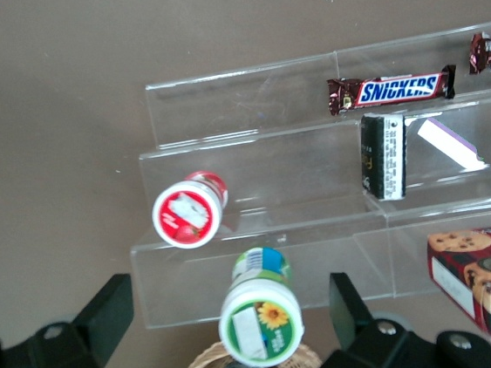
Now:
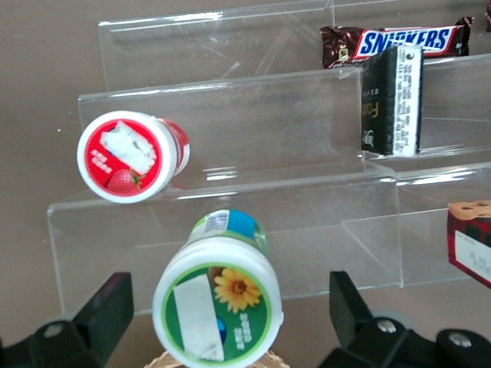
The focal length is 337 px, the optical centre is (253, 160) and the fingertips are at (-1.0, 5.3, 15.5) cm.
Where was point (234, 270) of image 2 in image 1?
[270, 303]
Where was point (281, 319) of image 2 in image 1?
[302, 331]
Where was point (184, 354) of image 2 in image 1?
[241, 356]
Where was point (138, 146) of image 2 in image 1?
[195, 209]
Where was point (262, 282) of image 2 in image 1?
[287, 311]
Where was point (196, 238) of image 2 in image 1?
[242, 277]
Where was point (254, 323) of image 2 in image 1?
[284, 336]
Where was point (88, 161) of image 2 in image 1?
[161, 221]
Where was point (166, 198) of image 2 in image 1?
[216, 239]
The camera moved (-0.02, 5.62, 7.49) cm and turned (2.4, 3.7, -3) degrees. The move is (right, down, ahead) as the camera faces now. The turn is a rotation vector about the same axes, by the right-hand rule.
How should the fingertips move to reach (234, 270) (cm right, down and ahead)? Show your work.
Same point in image 1: (270, 303)
Lens distortion: small
With the camera's turn undone = (270, 303) rotated by (-2.4, -3.7, 3) degrees = (240, 320)
Shift in y = 320 - 270 = 50 px
Pixels from centre = 320 - 160 = 160 px
Depth = (focal length * move down - pixels from centre * move ahead) / shift = (337 * 5.62 - 160 * 7.49) / 50 = (1893.94 - 1198.4) / 50 = 695.54 / 50 = 13.9 cm
Right of the camera = (x - centre x) * depth / focal length = (234 - 253) * 13.9 / 337 = -0.8 cm
Down from the camera = (y - centre y) * depth / focal length = (270 - 160) * 13.9 / 337 = 4.5 cm
From the fingertips = (right, down, depth) - fingertips = (-0.8, 4.5, 13.9) - (-1.0, 5.3, 15.5) = (0.2, -0.8, -1.6) cm
Between the fingers? maybe
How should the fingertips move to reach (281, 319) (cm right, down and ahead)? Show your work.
Same point in image 1: (302, 331)
Lens distortion: small
With the camera's turn undone = (302, 331) rotated by (-2.4, -3.7, 3) degrees = (271, 350)
Shift in y = 350 - 319 = 31 px
Pixels from centre = 350 - 160 = 190 px
Depth = (focal length * move down - pixels from centre * move ahead) / shift = (337 * 5.62 - 190 * 7.49) / 31 = (1893.94 - 1423.1) / 31 = 470.84 / 31 = 15.2 cm
Right of the camera = (x - centre x) * depth / focal length = (281 - 253) * 15.2 / 337 = 1.3 cm
Down from the camera = (y - centre y) * depth / focal length = (319 - 160) * 15.2 / 337 = 7.2 cm
From the fingertips = (right, down, depth) - fingertips = (1.3, 7.2, 15.2) - (-1.0, 5.3, 15.5) = (2.3, 1.9, -0.3) cm
Between the fingers? no
